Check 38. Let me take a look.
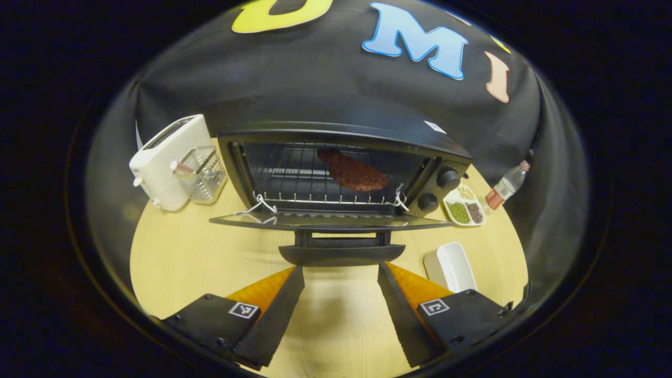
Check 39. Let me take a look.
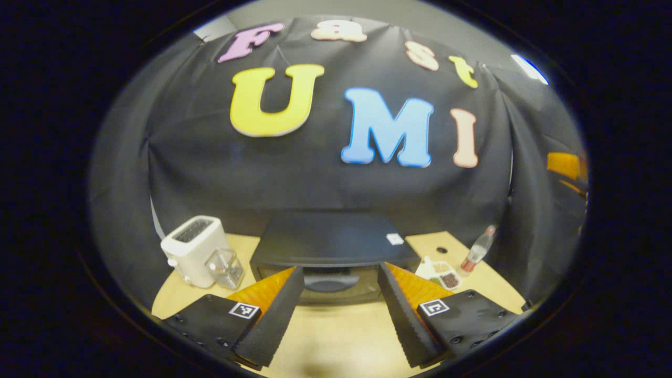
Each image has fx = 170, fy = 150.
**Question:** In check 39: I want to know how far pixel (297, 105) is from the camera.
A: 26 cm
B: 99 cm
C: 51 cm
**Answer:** C

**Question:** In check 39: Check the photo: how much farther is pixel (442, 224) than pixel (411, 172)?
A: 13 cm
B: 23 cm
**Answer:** A

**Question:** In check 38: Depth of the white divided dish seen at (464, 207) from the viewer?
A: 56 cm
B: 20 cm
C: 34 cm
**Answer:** C

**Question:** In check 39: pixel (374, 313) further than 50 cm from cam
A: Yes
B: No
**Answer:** B

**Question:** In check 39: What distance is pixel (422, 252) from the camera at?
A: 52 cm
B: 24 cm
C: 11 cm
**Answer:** A

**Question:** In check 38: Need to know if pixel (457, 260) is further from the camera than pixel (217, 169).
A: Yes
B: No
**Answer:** B

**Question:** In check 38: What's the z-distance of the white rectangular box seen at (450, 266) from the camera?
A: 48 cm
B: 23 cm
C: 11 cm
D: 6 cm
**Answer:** B

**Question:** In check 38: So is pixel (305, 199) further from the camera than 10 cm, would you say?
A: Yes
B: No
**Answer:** A

